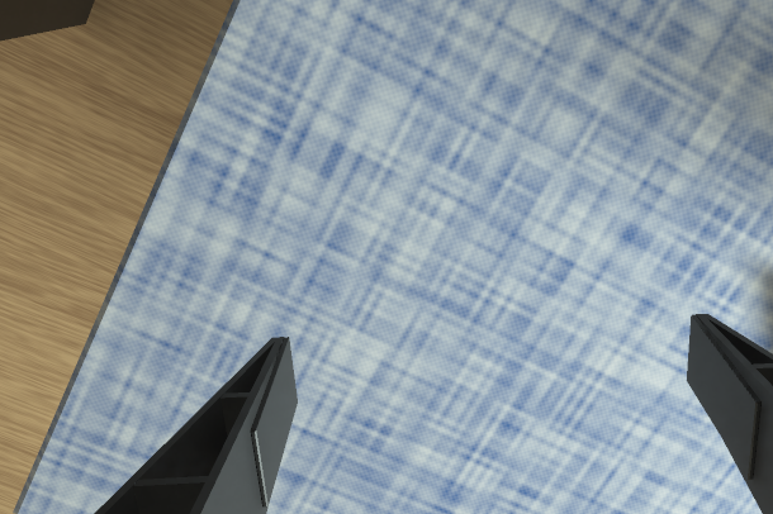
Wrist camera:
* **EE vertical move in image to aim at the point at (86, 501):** Down
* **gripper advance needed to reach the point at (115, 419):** 2.3 inches
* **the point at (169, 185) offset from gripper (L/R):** Left by 3.4 inches
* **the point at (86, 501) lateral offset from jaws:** Left by 5.0 inches
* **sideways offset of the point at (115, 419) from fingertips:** Left by 4.4 inches
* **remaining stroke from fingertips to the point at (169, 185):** 2.3 inches
